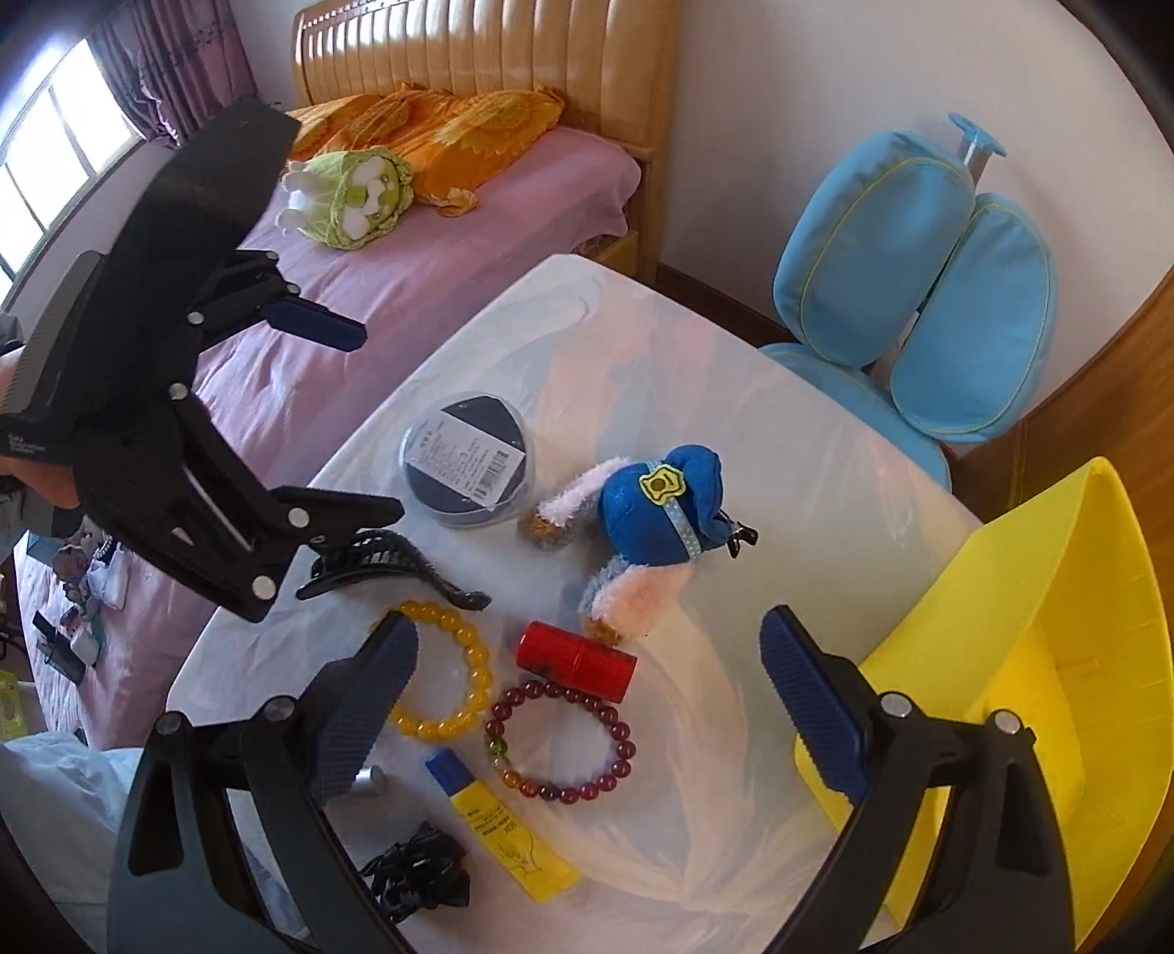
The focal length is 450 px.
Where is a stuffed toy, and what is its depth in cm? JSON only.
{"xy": [658, 511], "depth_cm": 19.3}
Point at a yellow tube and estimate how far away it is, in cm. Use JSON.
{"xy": [511, 842], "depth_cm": 16.6}
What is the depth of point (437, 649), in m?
0.216
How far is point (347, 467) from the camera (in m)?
0.257
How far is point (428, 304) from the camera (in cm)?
61.2
